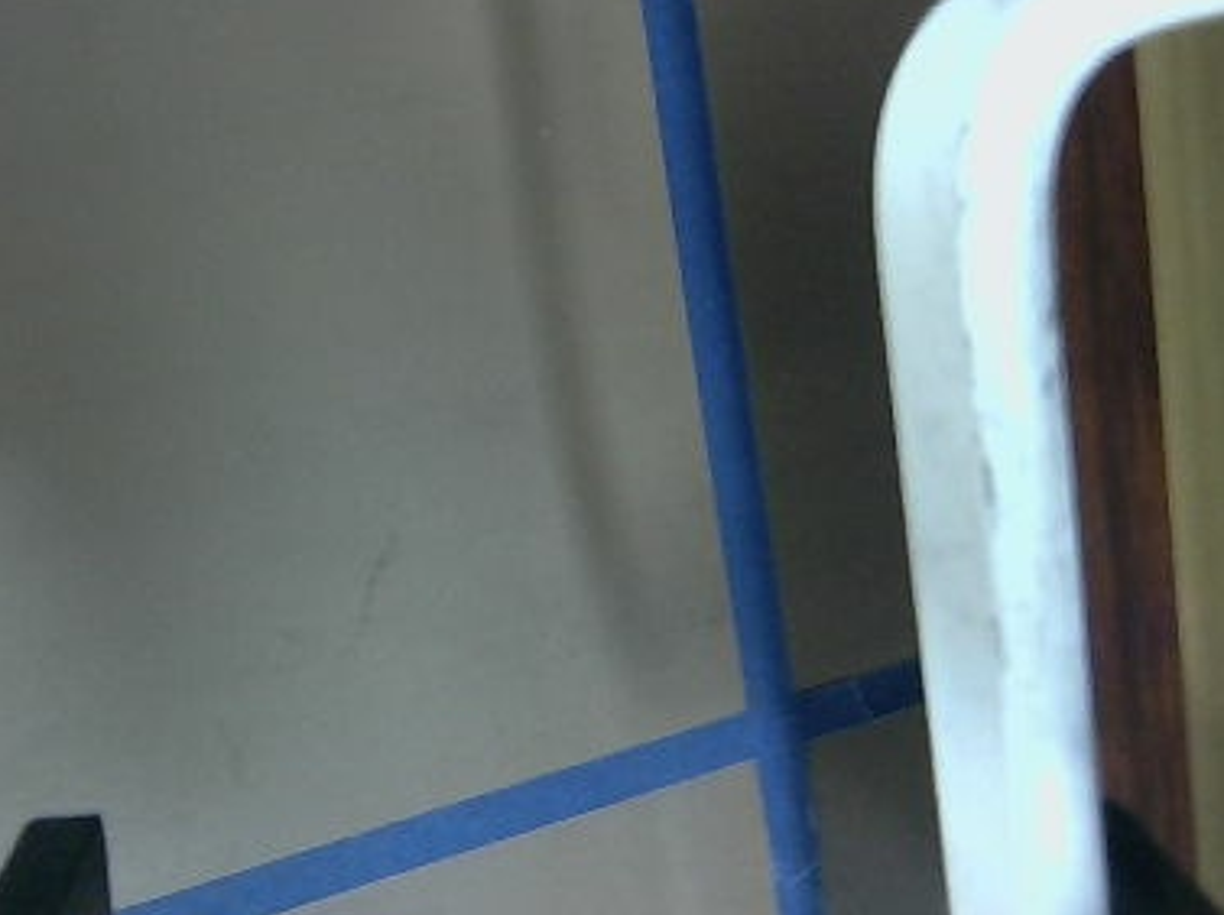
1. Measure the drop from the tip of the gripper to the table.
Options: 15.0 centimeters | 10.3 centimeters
10.3 centimeters
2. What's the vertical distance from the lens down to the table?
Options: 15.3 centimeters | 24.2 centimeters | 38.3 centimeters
24.2 centimeters
